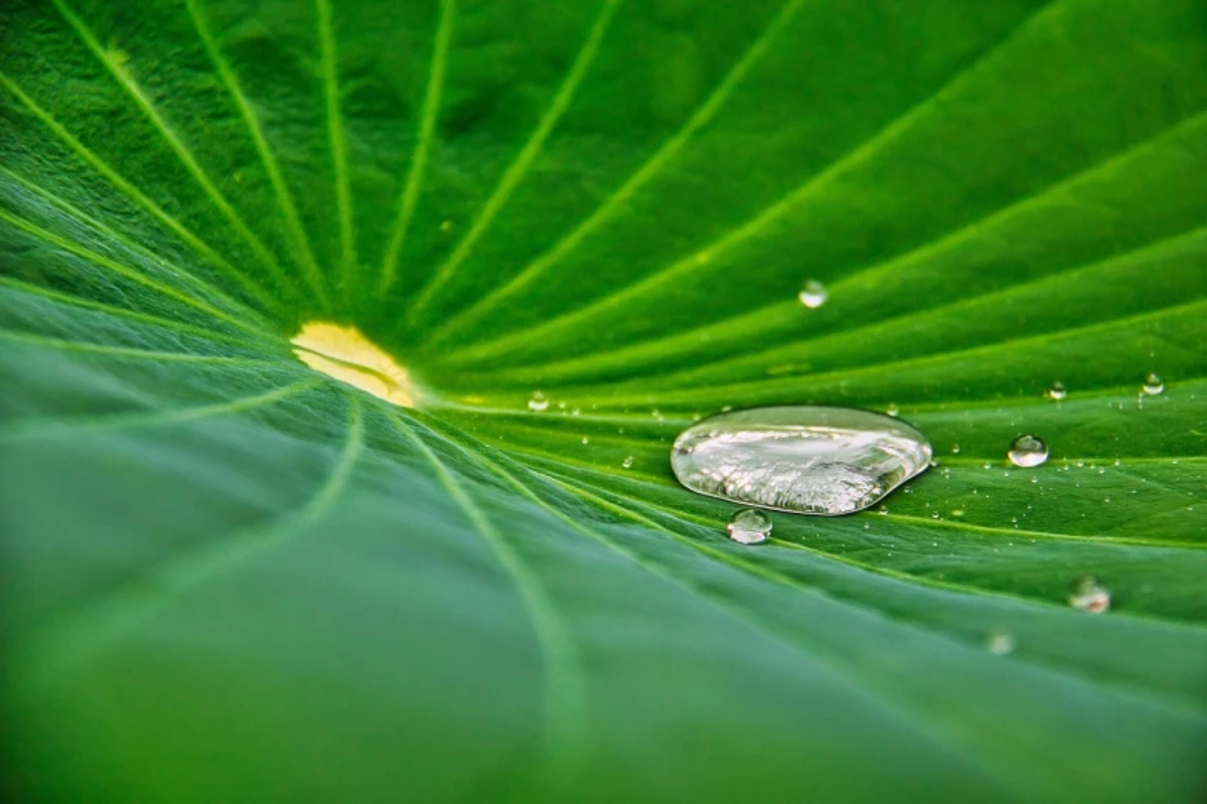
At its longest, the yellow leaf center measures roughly 14 mm.
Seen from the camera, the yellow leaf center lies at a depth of 173 mm.
